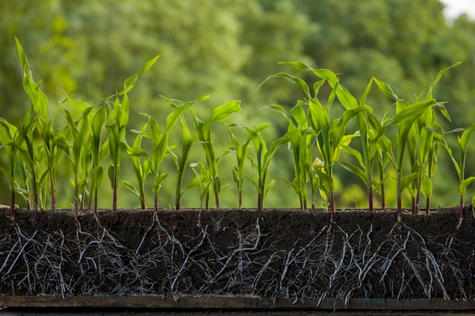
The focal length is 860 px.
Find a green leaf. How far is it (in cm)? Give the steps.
Position in the image: (409, 113)
Edge pixels: (383, 126), (435, 101)
Span in the image = sqrt((435 - 383)^2 + (126 - 101)^2) = 58 px
True span: about 9.3 cm
Depth = focal length * true span / span in the image = 860 * 9.3 / 58 = 137.9 cm
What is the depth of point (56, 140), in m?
1.495
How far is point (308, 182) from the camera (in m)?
1.558
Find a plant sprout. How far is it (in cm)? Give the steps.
Position in the image: (323, 123)
Edge pixels: (316, 70), (332, 218)
Span in the image = sqrt((332 - 316)^2 + (218 - 70)^2) = 149 px
True span: about 25.5 cm
Depth = focal length * true span / span in the image = 860 * 25.5 / 149 = 147.2 cm
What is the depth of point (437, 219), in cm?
142.7
